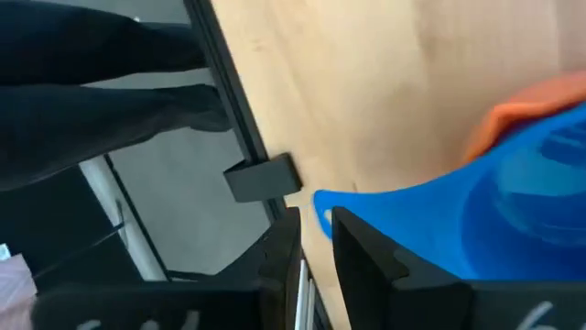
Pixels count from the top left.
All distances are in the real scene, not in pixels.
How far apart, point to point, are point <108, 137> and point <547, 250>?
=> 76.4 cm
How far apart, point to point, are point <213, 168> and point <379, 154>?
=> 135.9 cm
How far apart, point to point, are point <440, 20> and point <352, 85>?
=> 4.7 cm
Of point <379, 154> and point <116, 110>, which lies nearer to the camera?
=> Point <379, 154> is closer.
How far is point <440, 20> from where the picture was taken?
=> 12.5 cm or so.
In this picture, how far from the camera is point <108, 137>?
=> I'd say 67.3 cm.
